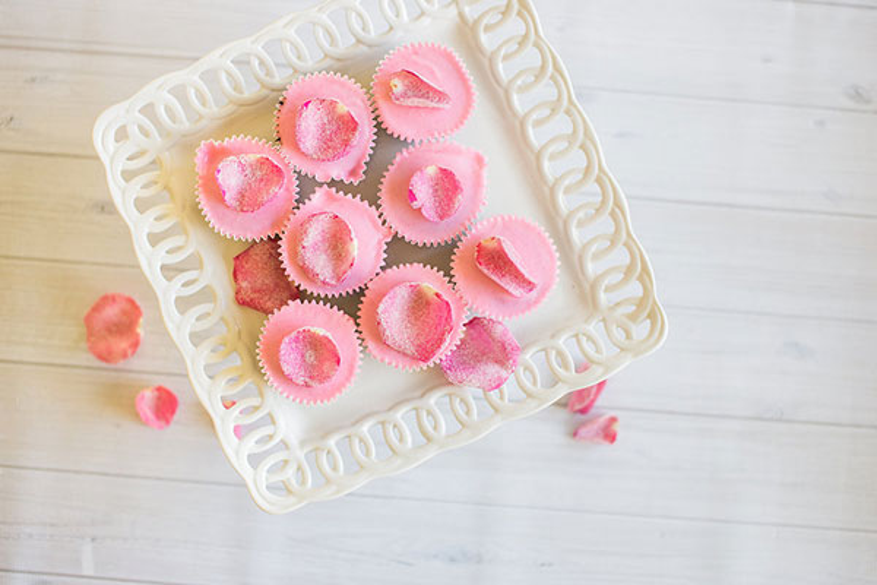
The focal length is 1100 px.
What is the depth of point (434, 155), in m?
0.53
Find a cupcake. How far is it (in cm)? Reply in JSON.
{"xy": [326, 127], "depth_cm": 52.2}
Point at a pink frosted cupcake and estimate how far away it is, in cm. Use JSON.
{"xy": [411, 316], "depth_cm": 52.3}
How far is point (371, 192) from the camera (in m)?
0.54
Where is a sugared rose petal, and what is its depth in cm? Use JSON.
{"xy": [483, 356], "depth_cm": 52.9}
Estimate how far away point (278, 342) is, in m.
0.53
